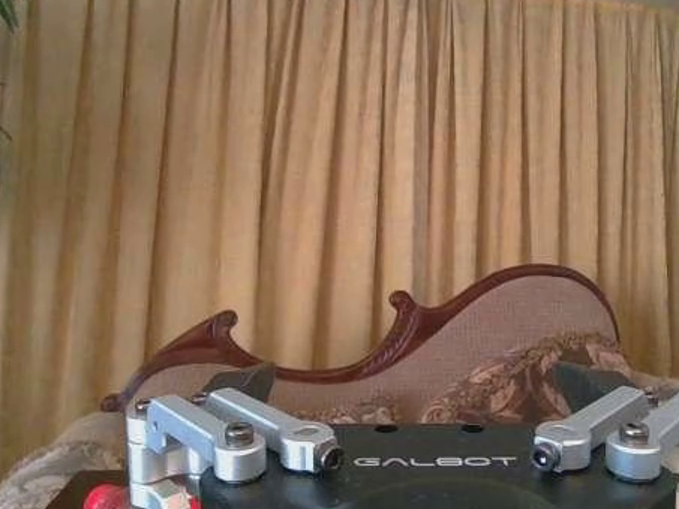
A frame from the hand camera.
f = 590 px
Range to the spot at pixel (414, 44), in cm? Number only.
246.9
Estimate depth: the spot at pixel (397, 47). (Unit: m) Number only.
2.467
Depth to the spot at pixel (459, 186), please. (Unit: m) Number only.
2.515
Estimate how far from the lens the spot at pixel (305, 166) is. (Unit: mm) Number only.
2423
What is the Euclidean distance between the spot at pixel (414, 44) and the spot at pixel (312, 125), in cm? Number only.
56.3
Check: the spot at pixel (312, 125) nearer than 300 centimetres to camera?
Yes
